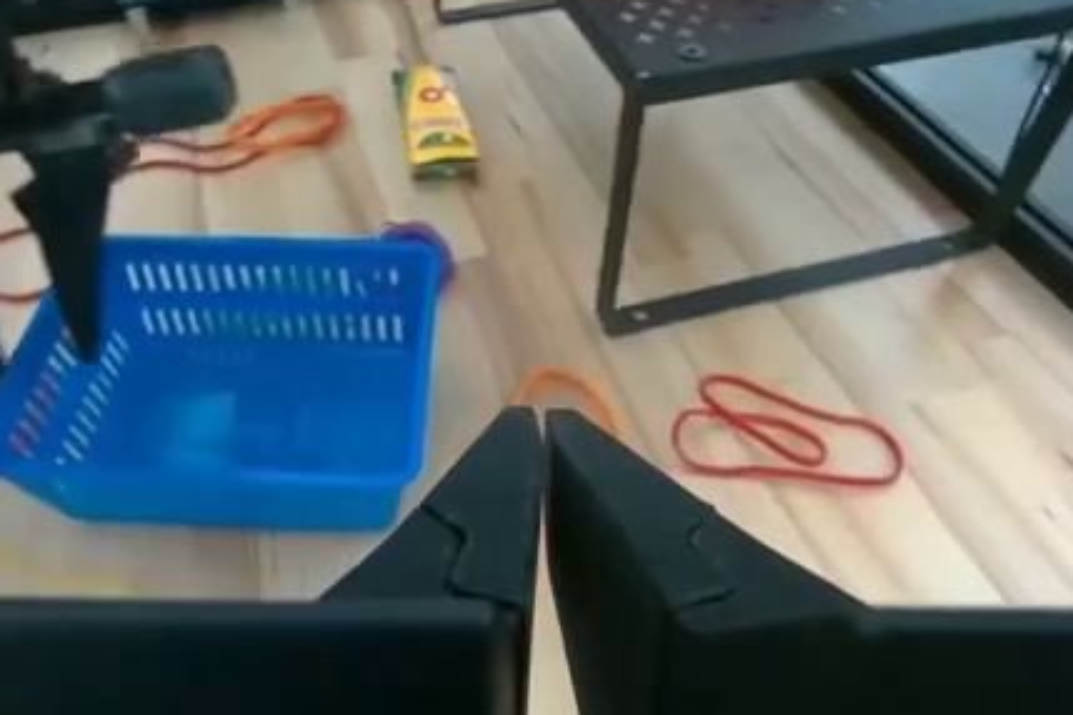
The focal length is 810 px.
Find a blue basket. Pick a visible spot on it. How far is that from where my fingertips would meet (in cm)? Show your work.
Where the fingertips would meet: at (553, 439), depth: about 10.9 cm
Blue basket: at (238, 421), depth: about 34.1 cm
Forward = object depth - fingertip depth = 34.1 - 10.9 = 23.2 cm
Right of the fingertips: about -11.0 cm
Down from the fingertips: about 3.2 cm
Total distance = sqrt(forward^2 + right^2 + down^2) = sqrt(23.2^2 + (-11.0)^2 + 3.2^2) = 25.9 cm
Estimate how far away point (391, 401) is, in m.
0.348
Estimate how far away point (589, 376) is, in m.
0.356
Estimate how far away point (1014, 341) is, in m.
0.369
